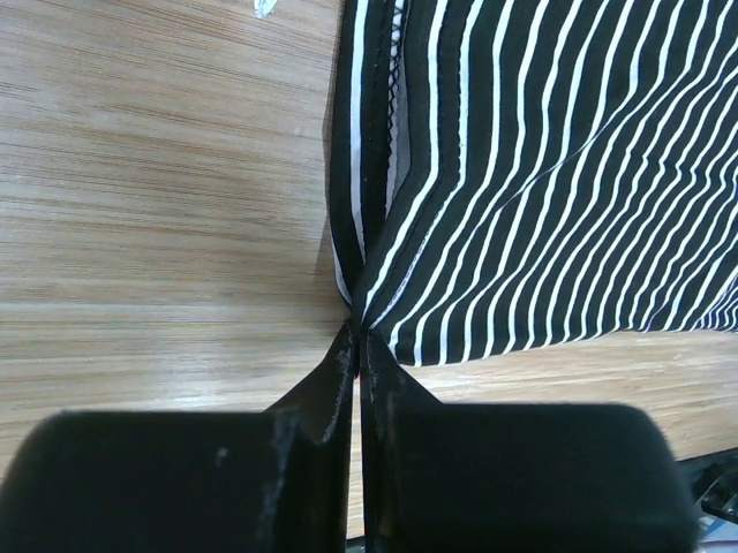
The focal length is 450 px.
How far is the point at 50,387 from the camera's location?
4.82 inches

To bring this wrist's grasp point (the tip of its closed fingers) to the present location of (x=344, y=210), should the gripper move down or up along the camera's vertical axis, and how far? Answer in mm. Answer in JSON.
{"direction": "up", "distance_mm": 38}

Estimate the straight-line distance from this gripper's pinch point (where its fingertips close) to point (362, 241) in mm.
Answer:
32

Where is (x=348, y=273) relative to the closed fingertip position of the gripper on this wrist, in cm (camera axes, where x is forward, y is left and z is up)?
(-1.0, 0.3, 2.0)

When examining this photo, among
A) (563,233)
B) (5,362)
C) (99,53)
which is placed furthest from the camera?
(563,233)

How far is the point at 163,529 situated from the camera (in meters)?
0.03

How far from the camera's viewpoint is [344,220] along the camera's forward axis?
0.429 ft

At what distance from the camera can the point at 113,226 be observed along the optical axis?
0.11m

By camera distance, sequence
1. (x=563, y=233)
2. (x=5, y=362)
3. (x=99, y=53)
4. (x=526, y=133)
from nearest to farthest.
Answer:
1. (x=99, y=53)
2. (x=5, y=362)
3. (x=526, y=133)
4. (x=563, y=233)

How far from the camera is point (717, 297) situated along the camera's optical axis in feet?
0.76

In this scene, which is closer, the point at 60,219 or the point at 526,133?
the point at 60,219

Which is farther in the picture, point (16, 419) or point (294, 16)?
point (16, 419)

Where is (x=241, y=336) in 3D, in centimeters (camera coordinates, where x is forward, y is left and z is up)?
(13.7, 3.9, -1.8)

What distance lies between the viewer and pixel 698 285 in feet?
0.72

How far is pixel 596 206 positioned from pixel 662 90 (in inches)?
1.69

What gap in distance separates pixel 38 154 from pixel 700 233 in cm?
24.2

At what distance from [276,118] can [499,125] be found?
6.7cm

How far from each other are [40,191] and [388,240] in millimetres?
88

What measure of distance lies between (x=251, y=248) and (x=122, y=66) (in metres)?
0.05

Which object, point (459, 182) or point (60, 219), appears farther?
point (459, 182)

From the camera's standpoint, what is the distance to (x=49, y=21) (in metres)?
0.09

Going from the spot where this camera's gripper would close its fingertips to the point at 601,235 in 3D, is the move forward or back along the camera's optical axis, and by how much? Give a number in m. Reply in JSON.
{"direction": "forward", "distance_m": 0.028}

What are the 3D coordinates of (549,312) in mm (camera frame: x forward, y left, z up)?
(189, -75, -14)

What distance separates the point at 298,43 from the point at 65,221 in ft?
0.22

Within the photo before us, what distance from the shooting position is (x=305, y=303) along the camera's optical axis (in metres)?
0.14

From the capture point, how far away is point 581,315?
197 millimetres

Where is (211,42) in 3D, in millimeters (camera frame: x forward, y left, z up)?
(96, 34, 51)
